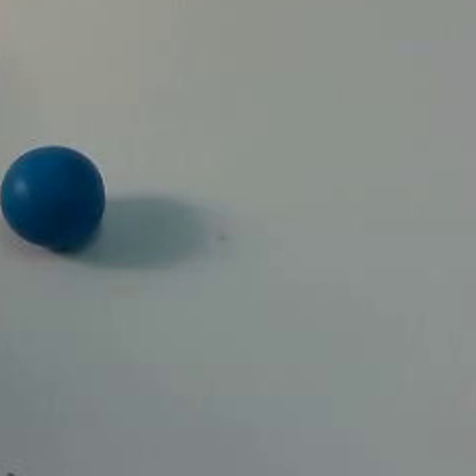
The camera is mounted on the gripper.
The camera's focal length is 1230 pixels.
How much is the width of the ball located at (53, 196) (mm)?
Looks like 43 mm.
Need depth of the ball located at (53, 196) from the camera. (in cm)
It's 49.2 cm away.
